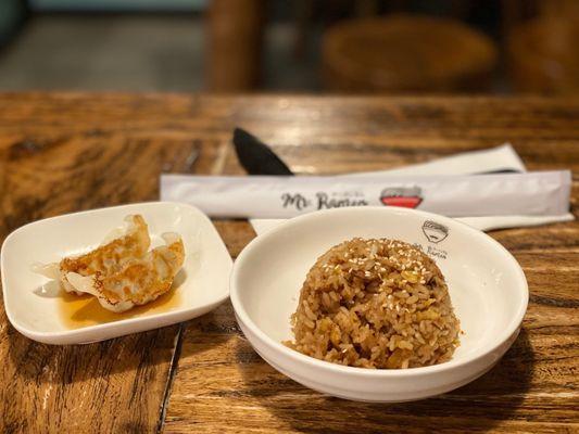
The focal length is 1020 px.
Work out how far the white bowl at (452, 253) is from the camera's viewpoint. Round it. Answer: It's about 57cm away.
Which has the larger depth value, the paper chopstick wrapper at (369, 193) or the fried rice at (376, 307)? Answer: Looks like the paper chopstick wrapper.
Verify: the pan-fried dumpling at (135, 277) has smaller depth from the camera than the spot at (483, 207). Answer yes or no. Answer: yes
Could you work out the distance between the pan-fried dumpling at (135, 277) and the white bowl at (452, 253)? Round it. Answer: I get 17cm.
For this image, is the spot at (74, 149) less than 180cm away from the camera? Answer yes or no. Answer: yes
